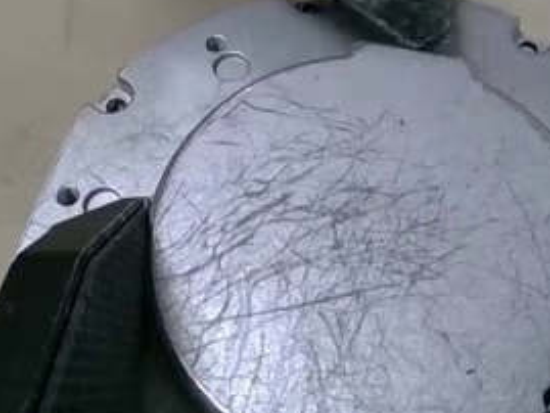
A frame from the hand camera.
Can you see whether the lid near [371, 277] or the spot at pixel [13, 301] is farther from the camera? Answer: the lid near [371, 277]
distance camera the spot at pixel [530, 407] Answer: roughly 9 cm
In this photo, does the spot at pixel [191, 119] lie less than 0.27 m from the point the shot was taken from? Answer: yes
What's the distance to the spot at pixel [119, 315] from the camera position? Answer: roughly 9 cm
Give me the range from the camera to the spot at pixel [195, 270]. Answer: roughly 10 cm
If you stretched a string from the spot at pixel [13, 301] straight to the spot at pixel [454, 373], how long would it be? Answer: roughly 5 cm
